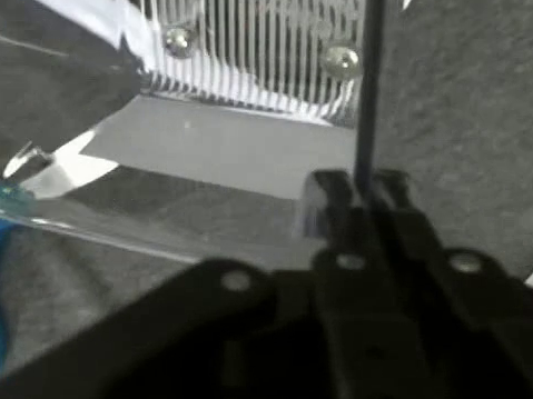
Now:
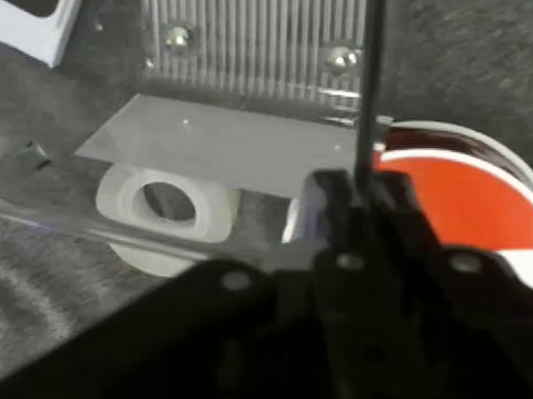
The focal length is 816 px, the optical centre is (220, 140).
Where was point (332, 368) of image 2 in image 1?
on the gripper
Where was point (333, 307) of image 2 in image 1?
on the gripper
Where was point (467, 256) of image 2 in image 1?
on the gripper
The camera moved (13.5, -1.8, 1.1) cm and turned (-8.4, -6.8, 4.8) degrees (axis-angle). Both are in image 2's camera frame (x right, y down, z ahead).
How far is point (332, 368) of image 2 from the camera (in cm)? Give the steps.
Match in image 1: it moves with the camera, so can't triangulate
Depth by eye ≈ 9.4 cm
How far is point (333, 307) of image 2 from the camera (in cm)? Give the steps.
Match in image 1: it moves with the camera, so can't triangulate
Depth by eye ≈ 11.2 cm
